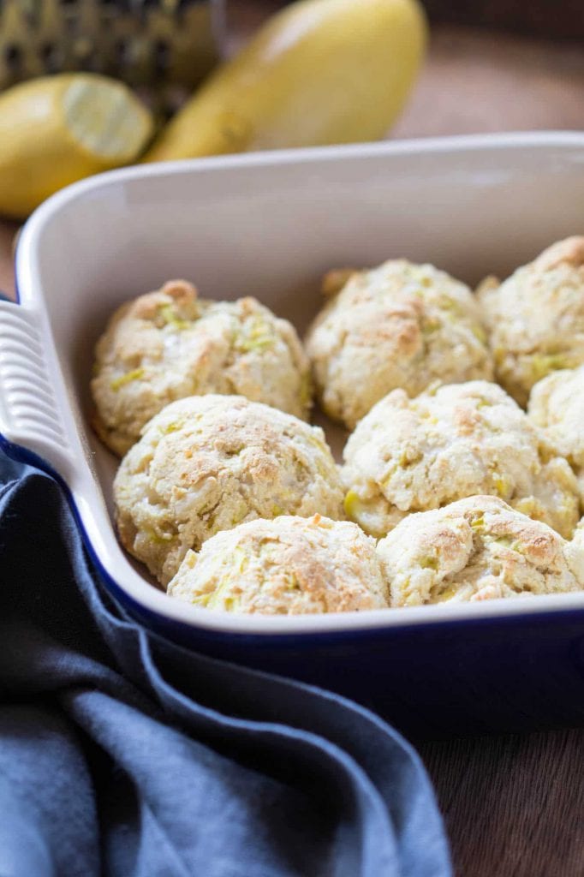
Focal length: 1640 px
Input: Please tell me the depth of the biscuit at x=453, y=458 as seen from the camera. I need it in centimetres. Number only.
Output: 47.9
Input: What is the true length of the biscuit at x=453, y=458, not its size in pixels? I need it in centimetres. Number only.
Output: 6.6
